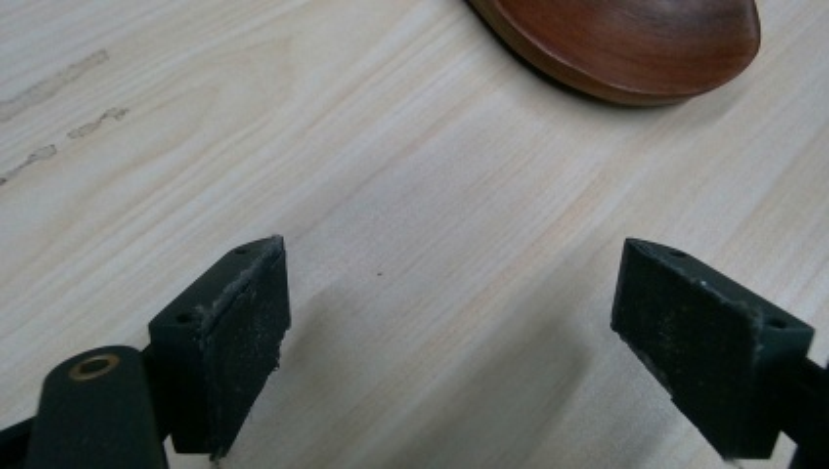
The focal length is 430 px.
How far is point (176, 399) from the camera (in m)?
0.06
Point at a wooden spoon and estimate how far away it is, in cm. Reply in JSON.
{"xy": [646, 53], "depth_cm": 13.8}
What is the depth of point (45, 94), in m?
0.14
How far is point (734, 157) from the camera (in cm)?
13.2
